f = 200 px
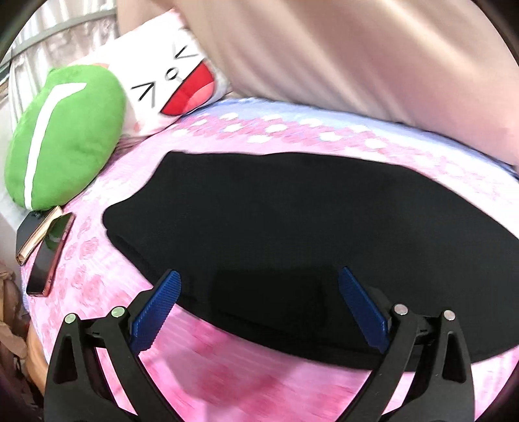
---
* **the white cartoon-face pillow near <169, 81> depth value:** 36.6 cm
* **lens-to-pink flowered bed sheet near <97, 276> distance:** 15.7 cm
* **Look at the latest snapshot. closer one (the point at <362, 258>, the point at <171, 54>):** the point at <362, 258>
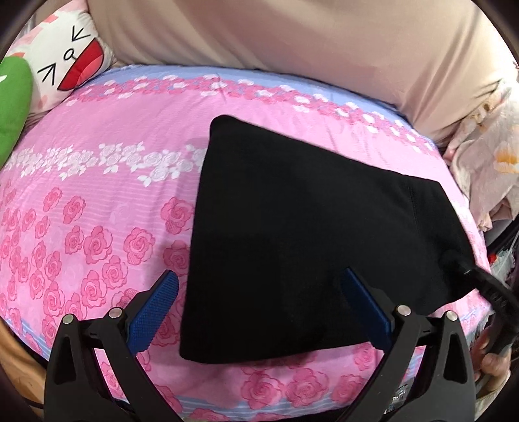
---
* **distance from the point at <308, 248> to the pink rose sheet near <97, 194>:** 22.3 cm
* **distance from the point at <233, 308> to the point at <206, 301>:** 1.9 cm
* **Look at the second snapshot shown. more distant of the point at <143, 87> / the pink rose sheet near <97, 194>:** the point at <143, 87>
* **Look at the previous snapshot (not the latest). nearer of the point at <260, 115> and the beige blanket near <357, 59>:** the beige blanket near <357, 59>
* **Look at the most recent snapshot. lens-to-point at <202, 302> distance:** 12.1 cm
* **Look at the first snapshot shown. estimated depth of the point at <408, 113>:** 31.1 cm
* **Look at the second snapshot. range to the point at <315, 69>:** 40.7 cm
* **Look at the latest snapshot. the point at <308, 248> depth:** 13.8 cm
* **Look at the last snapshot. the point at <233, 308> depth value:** 11.9 cm
